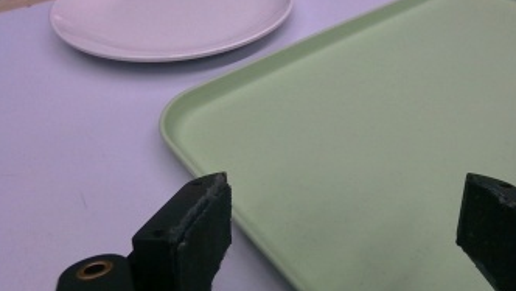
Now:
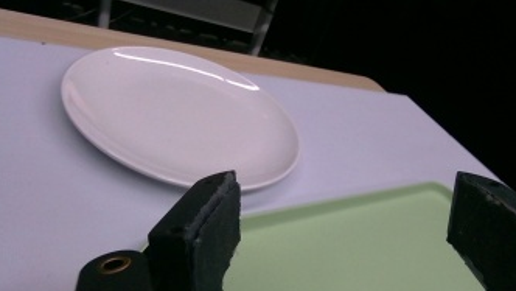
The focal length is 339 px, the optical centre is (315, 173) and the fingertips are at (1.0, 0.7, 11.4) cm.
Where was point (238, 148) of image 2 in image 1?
[231, 17]
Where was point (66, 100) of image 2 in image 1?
[57, 30]
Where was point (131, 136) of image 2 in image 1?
[130, 41]
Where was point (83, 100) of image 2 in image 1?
[76, 28]
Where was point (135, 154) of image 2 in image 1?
[138, 51]
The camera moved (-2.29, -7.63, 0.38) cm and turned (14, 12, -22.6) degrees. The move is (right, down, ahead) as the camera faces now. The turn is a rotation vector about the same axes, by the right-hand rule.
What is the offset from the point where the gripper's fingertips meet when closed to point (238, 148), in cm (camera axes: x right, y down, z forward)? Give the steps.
In image 1: (231, 17)
Lens distortion: small
With the camera's turn undone = (231, 17) rotated by (-14, -12, 22.6) degrees = (214, 69)
Shift in y = 69 - 148 = -79 px
Pixels from centre = 69 - 173 = -104 px
Depth = (focal length * move down - pixels from centre * move ahead) / shift = (339 * (-7.63) - (-104) * 0.38) / (-79) = (-2586.57 - (-39.52)) / (-79) = -2547.05 / (-79) = 32.2 cm
Right of the camera = (x - centre x) * depth / focal length = (238 - 315) * 32.2 / 339 = -7.3 cm
Down from the camera = (y - centre y) * depth / focal length = (148 - 173) * 32.2 / 339 = -2.4 cm
Offset = (right, down, depth) - fingertips = (-7.3, -2.4, 32.2) - (1.0, 0.7, 11.4) = (-8.3, -3.1, 20.8) cm
Is that point where the fingertips would close? no
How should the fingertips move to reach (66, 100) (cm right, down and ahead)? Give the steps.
In image 1: (57, 30)
Lens distortion: small
With the camera's turn undone = (57, 30) rotated by (-14, -12, 22.6) degrees = (34, -2)
Shift in y = -2 - 100 = -102 px
Pixels from centre = -2 - 173 = -175 px
Depth = (focal length * move down - pixels from centre * move ahead) / shift = (339 * (-7.63) - (-175) * 0.38) / (-102) = (-2586.57 - (-66.5)) / (-102) = -2520.07 / (-102) = 24.7 cm
Right of the camera ~ -18.4 cm
Down from the camera ~ -5.4 cm
Offset = (right, down, depth) - fingertips = (-18.4, -5.4, 24.7) - (1.0, 0.7, 11.4) = (-19.4, -6.1, 13.3) cm
Is that point where the fingertips would close? no
